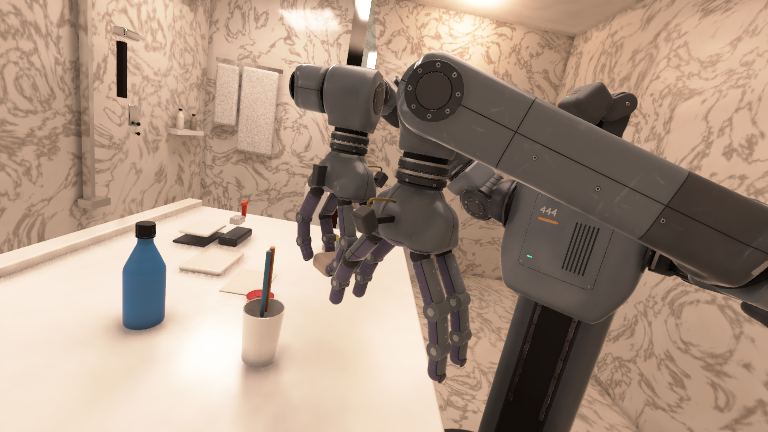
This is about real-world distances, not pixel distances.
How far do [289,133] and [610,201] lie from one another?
341.1 centimetres

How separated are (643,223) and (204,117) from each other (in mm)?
3810

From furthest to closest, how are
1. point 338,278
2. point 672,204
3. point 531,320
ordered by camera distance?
point 531,320
point 338,278
point 672,204

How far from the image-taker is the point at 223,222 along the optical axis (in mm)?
1261

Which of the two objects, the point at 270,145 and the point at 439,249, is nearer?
the point at 439,249

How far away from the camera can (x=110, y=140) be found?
2198 millimetres

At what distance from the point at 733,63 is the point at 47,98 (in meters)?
3.65

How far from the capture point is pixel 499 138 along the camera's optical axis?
0.841 feet

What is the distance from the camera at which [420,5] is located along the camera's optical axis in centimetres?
308.9

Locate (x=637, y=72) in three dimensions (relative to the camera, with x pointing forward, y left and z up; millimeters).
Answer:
(2287, -1813, 1027)

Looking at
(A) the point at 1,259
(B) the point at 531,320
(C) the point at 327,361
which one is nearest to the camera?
(C) the point at 327,361

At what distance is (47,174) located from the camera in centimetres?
181.3

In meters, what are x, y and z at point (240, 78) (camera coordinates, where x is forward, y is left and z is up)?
(3.214, 1.443, 1.382)

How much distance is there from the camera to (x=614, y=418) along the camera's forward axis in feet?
6.14

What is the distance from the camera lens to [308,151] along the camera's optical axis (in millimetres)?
3387

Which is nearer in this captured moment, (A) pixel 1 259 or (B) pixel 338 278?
(B) pixel 338 278

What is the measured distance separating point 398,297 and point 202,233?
63.6cm

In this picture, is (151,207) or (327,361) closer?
(327,361)

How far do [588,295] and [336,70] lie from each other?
2.194 ft

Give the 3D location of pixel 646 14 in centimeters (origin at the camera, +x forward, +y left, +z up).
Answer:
(229.8, -188.7, 144.8)

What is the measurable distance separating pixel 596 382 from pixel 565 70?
2.84 metres

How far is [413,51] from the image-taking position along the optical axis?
318.1 centimetres

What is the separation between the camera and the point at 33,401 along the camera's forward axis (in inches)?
16.83
